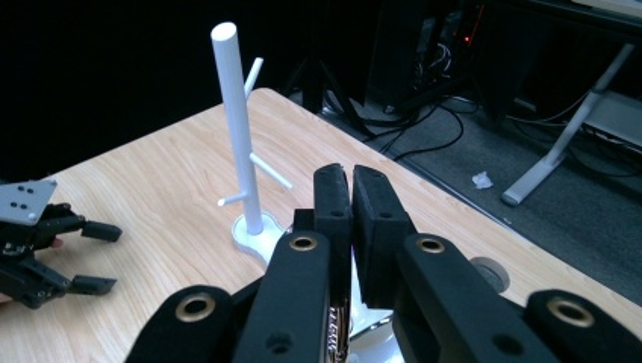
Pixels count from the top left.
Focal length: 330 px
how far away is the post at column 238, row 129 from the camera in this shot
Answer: about 30.5 centimeters
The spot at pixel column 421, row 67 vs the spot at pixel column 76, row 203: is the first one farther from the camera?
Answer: yes
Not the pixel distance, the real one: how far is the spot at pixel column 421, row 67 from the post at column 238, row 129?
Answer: about 164.0 centimeters
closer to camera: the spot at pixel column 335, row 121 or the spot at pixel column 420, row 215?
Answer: the spot at pixel column 420, row 215
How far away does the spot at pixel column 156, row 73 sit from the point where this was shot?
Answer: about 113.4 centimeters
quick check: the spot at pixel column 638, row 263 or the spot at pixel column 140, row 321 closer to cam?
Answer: the spot at pixel column 140, row 321
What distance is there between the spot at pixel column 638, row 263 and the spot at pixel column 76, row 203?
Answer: about 167.6 centimeters
